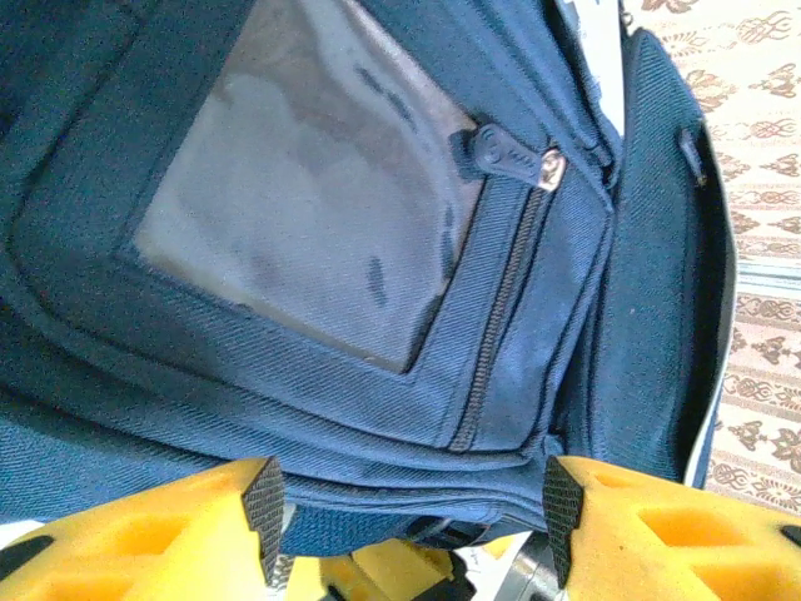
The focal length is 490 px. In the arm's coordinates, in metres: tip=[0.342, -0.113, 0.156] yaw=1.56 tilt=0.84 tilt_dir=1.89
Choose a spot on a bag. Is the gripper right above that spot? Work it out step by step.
Bag: pixel (376, 351)
Going straight down, the gripper lands at: (301, 422)
Error right in the image ≈ 0.026 m
Error up in the image ≈ 0.011 m
Image right, in the arm's axes = (cos(yaw), sin(yaw)) = (cos(1.56), sin(1.56)) = (0.011, 1.000)
Image up, in the arm's axes = (-sin(yaw), cos(yaw)) = (-1.000, 0.011)
Move = error right × image right + error up × image up = 0.026 × (0.011, 1.000) + 0.011 × (-1.000, 0.011) = (-0.011, 0.026) m
New position = tip + move = (0.342, -0.113) + (-0.011, 0.026) = (0.331, -0.087) m
Length of the move = √((-0.011)² + 0.026²) = 0.028 m
Lined up (within 0.02 m)? 0.028 ≥ 0.02, so no
